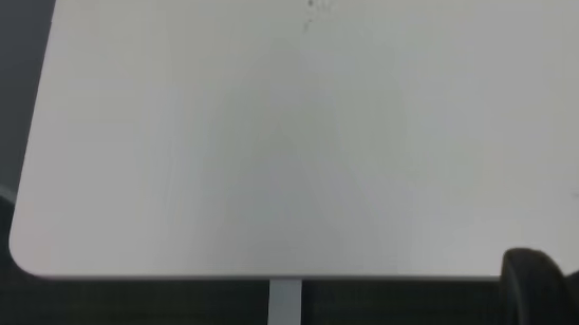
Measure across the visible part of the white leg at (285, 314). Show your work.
Physical size ≈ 6.3 cm
Edge pixels: (269, 314), (300, 315)
Apparent size = √((300 − 269)² + (315 − 314)²) = 31 px
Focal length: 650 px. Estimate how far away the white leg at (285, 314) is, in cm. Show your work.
Distance from the camera = focal length × physical size ÷ apparent size = 650 × 6.3 ÷ 31 = 132.1 cm
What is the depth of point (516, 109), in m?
0.511
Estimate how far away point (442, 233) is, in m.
0.476
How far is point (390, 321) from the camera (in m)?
1.306
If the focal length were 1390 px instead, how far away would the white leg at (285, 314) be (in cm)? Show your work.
Distance from the camera = focal length × physical size ÷ apparent size = 1390 × 6.3 ÷ 31 = 282.5 cm
